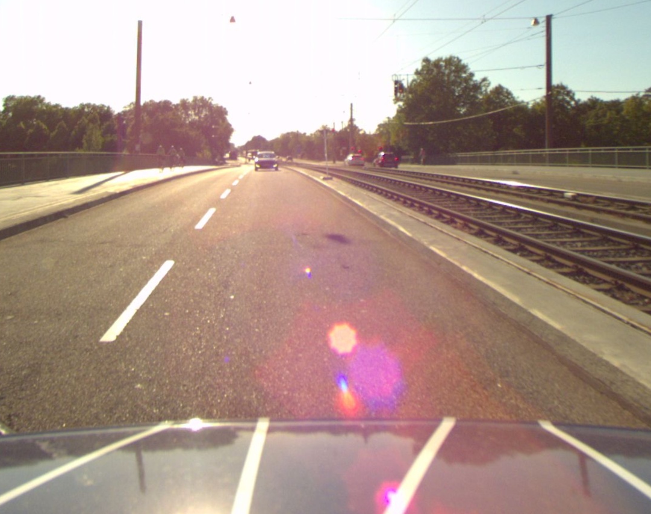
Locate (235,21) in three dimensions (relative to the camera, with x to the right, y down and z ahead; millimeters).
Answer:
(-4231, -10917, 23939)

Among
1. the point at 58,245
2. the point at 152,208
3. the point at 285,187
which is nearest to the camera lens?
the point at 58,245

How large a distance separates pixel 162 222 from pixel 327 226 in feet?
12.0

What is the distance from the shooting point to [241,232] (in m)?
10.3

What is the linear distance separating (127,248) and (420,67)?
2857 inches

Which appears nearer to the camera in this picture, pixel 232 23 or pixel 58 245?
pixel 58 245

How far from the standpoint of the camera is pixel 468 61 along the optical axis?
231 ft

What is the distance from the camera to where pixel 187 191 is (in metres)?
19.4

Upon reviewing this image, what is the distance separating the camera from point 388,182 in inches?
842

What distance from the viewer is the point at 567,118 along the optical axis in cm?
7754

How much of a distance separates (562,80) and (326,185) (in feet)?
236

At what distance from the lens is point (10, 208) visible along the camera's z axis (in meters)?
12.5

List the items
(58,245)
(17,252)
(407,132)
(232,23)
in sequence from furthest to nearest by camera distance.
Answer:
(407,132) → (232,23) → (58,245) → (17,252)

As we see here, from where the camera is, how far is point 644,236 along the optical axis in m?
8.70

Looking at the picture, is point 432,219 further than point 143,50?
No

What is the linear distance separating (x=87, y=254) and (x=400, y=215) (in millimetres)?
5772

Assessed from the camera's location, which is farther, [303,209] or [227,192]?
[227,192]

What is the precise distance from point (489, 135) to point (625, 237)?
210 ft

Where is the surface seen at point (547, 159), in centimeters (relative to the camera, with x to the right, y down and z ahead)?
(1596, -728, 4147)

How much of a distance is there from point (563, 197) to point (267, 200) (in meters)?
7.88

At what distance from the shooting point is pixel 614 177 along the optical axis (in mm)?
26460

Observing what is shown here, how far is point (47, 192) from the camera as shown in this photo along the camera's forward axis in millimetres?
16644

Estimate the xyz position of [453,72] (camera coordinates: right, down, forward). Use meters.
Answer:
(16.84, -24.45, 71.96)
